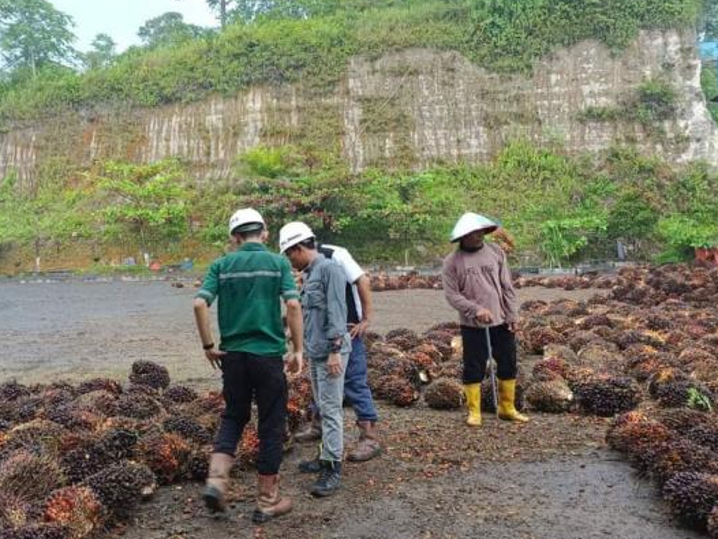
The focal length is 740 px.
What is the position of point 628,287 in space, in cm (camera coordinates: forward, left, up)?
(1523, -541, -36)

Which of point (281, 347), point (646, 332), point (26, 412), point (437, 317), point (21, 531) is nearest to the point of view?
point (21, 531)

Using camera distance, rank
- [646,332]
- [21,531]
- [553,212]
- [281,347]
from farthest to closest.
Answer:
[553,212], [646,332], [281,347], [21,531]

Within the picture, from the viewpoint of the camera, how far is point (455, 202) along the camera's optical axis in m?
30.5

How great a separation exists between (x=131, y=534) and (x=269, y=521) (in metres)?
0.75

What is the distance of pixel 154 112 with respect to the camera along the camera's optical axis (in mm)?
36560

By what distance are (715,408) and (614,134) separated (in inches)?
1081

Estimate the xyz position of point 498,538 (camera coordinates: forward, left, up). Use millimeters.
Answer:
(3744, -701, -1354)

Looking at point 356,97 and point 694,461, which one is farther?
point 356,97

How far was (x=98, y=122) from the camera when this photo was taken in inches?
1484

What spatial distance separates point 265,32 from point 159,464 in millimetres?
33785

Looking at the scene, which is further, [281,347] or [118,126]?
[118,126]

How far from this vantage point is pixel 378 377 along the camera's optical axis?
7.19 metres

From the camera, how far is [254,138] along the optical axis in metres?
34.5

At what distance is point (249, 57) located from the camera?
35500mm

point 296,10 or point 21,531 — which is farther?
point 296,10

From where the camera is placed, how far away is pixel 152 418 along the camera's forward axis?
5556 mm

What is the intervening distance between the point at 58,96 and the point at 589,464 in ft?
130

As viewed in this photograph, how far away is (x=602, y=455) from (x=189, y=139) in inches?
1289

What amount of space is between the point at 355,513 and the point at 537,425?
2.43 meters

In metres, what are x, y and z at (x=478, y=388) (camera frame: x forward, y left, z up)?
(6.06, -0.97, -0.97)

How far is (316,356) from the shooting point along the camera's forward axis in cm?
481

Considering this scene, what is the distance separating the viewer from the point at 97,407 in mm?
5732
